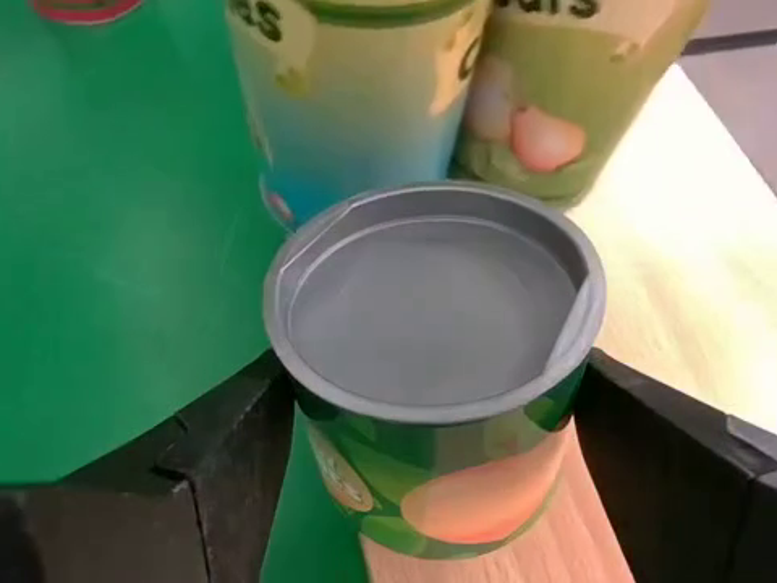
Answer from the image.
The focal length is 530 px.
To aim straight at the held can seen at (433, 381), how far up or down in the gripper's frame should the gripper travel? Should be 0.6cm up.
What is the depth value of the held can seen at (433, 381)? Looks like 9.8cm.
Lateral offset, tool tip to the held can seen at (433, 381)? Something like 0.4cm to the left.
